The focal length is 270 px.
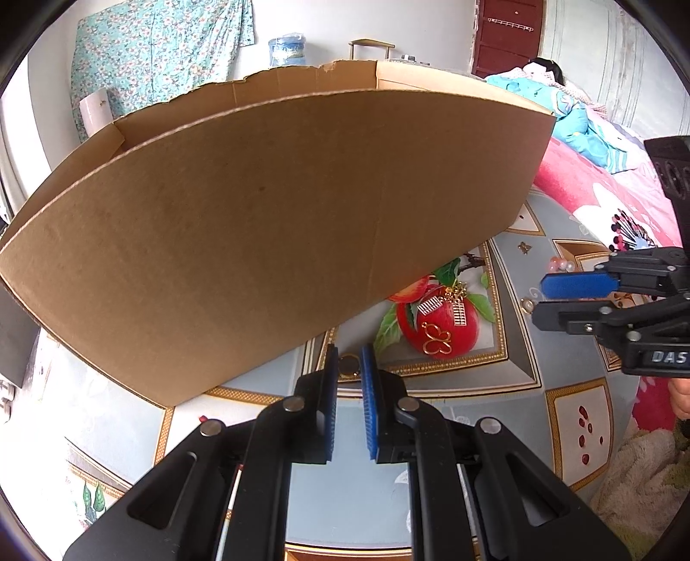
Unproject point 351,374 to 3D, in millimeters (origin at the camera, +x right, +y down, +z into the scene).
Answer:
(3, 41, 126)

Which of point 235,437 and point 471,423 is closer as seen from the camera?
point 235,437

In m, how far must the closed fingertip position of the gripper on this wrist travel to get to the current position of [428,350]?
0.044

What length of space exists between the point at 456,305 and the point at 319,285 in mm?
89

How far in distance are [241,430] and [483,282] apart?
0.163 metres

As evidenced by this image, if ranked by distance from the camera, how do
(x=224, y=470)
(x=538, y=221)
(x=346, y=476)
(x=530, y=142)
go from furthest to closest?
1. (x=538, y=221)
2. (x=530, y=142)
3. (x=346, y=476)
4. (x=224, y=470)

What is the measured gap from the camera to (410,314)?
148 millimetres

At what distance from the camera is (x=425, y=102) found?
6.3 cm

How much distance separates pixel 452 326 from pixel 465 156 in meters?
0.092

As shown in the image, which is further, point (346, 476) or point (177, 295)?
point (346, 476)

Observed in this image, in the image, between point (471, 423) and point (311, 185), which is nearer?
point (311, 185)

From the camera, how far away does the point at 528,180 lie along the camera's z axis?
6.13 inches

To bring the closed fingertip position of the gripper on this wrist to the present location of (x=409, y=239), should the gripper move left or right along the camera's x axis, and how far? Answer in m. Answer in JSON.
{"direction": "right", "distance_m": 0.030}

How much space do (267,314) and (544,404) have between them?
152mm

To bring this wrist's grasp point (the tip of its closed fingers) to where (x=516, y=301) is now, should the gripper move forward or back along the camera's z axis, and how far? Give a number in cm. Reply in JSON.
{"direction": "forward", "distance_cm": 2.2}

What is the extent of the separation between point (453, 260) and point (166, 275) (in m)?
0.169

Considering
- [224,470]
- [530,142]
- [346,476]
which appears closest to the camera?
[224,470]

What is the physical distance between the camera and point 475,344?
13.5 cm

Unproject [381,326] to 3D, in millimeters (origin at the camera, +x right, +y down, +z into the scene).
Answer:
(19, 19, 143)

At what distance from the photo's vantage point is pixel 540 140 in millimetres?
121

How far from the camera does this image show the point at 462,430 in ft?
0.224

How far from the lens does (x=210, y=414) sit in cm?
10.9

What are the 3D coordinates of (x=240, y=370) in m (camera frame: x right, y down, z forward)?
(-0.051, 0.039, 0.119)

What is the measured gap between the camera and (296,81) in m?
0.207

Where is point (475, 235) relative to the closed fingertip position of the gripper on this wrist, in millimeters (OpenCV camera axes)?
(90, -73, 35)

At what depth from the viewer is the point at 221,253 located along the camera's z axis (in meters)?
0.067

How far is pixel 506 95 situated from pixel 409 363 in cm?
21.8
